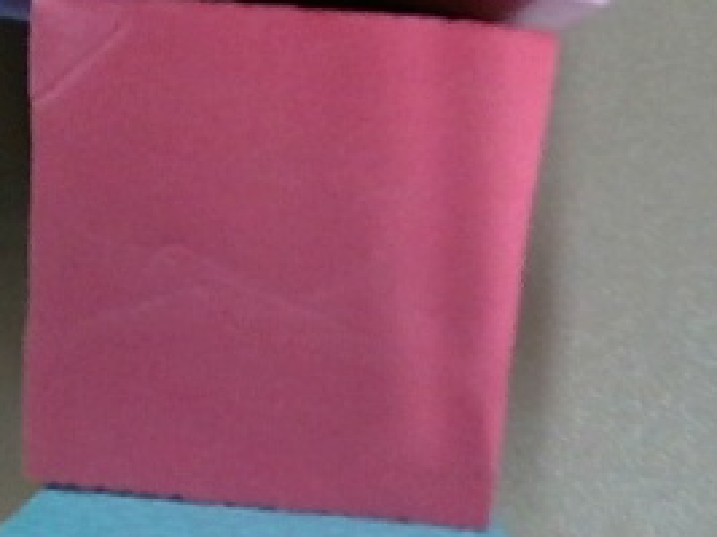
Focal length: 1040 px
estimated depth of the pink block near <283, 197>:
11.5 cm.
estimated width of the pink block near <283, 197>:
5.5 cm.
